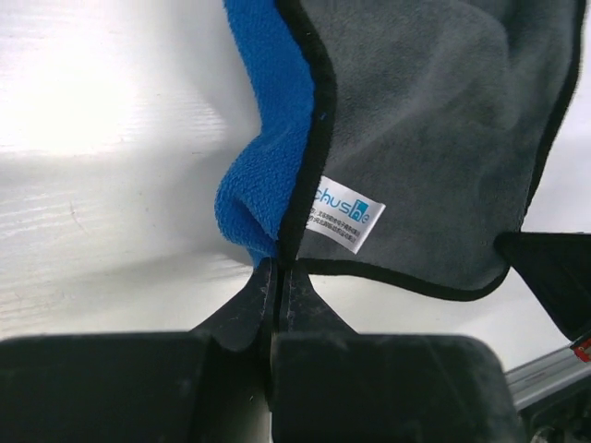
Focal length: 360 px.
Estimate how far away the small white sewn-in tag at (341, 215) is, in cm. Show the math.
Physical span: about 3.2 cm
Opposite edges: (331, 238), (354, 191)
Span in the image = sqrt((354 - 331)^2 + (238 - 191)^2) = 52 px
Distance from the camera = focal length * physical span / span in the image = 360 * 3.2 / 52 = 22.2 cm
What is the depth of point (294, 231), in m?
0.148
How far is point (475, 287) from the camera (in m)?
0.265
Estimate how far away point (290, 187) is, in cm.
15.5
